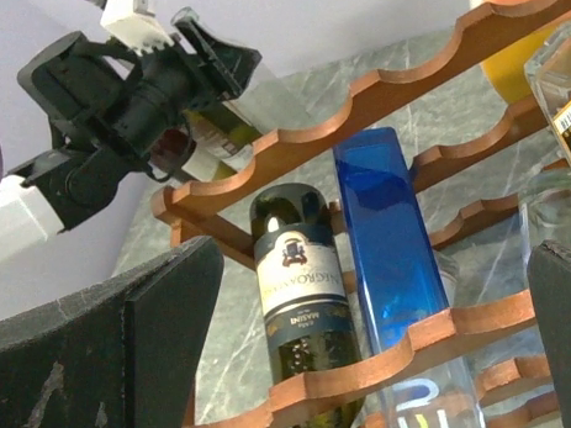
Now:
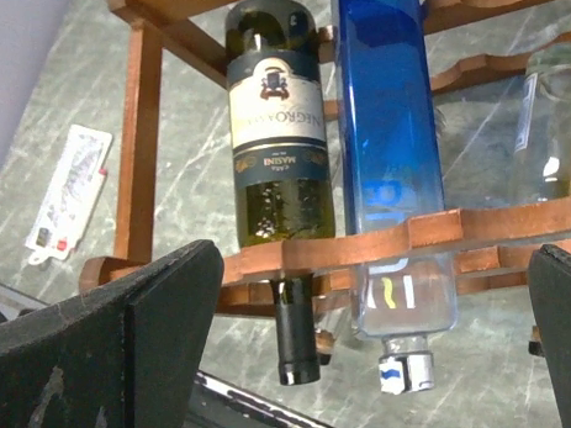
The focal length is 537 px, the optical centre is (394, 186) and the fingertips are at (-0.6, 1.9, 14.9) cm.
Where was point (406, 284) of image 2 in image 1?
[441, 419]
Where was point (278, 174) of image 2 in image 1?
[304, 330]
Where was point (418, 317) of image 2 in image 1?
out of view
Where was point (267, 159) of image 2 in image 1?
[293, 319]
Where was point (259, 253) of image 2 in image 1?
[285, 389]
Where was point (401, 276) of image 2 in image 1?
[435, 412]
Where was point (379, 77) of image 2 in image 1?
[380, 228]
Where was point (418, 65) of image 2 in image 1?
[412, 212]
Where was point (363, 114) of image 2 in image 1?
[370, 261]
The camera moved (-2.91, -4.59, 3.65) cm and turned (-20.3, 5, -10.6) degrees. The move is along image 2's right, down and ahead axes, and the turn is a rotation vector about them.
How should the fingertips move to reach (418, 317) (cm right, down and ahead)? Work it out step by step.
Same point in image 1: out of view, so can't triangulate
Depth by eye ≈ 32.2 cm
Right of the camera = (x - centre x) · depth / focal length = (418 - 394) · 32.2 / 537 = 1.4 cm
Down from the camera = (y - centre y) · depth / focal length = (317 - 186) · 32.2 / 537 = 7.9 cm
Offset = (right, down, depth) - fingertips = (1.4, 7.9, 32.2) - (-0.6, 1.9, 14.9) = (2.0, 6.0, 17.3) cm
Would the fingertips close on that exact spot? no
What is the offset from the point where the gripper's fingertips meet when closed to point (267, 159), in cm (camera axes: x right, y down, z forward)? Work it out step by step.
Same point in image 1: (293, 319)
Lens distortion: small
With the camera's turn undone = (293, 319) rotated by (20.3, -5, 10.6) degrees = (240, 102)
Disparity in y = 102 - 159 = -57 px
Pixels from centre = 102 - 186 = -84 px
Depth = (focal length · move down - pixels from centre · move ahead) / disparity = (537 · (-4.59) - (-84) · 3.65) / (-57) = (-2464.83 - (-306.6)) / (-57) = -2158.23 / (-57) = 37.9 cm
Right of the camera = (x - centre x) · depth / focal length = (267 - 394) · 37.9 / 537 = -9.0 cm
Down from the camera = (y - centre y) · depth / focal length = (159 - 186) · 37.9 / 537 = -1.9 cm
Offset = (right, down, depth) - fingertips = (-9.0, -1.9, 37.9) - (-0.6, 1.9, 14.9) = (-8.4, -3.8, 23.0) cm
Would the fingertips close on that exact spot? no
